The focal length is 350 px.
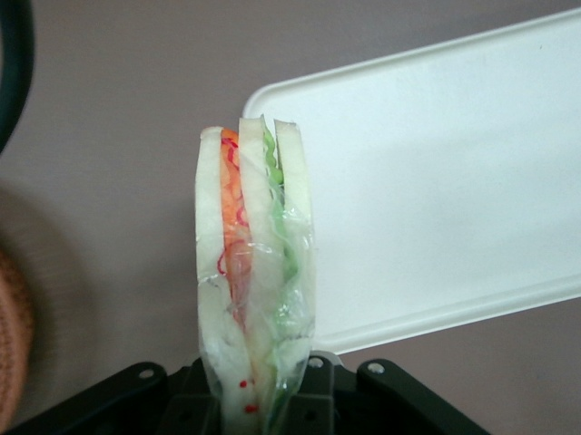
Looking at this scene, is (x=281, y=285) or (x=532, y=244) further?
(x=532, y=244)

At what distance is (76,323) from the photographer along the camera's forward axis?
350mm

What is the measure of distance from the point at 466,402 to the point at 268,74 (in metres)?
0.39

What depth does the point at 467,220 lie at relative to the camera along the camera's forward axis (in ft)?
1.12

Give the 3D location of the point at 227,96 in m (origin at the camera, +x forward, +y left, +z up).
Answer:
(0.325, 0.061, 0.116)

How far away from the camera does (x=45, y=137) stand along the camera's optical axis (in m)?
0.33

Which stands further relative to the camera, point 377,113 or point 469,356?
point 469,356

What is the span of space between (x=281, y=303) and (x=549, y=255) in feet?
1.17

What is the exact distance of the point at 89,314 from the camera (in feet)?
1.15

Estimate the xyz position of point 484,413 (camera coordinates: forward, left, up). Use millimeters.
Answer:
(370, -203, -203)

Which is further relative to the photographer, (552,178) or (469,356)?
(469,356)

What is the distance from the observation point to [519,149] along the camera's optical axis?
0.33 meters

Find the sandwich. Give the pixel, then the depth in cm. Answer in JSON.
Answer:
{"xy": [253, 280], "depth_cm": 10.2}

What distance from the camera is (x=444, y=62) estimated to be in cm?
32.1

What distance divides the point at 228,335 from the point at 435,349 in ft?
1.06

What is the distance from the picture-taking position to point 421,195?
1.107 feet

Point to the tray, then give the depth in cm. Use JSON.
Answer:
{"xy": [435, 181], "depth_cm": 33.6}

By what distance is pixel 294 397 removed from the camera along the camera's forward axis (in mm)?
93

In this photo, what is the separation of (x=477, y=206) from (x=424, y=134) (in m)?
0.09
